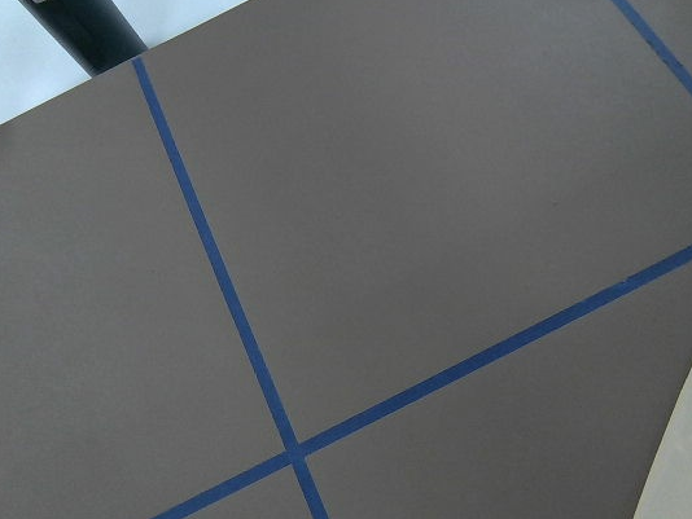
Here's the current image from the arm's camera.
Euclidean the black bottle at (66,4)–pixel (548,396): 0.549 meters
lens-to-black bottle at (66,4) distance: 0.576 meters
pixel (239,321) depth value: 0.476 meters
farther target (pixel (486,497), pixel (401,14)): pixel (401,14)
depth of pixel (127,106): 0.566 meters
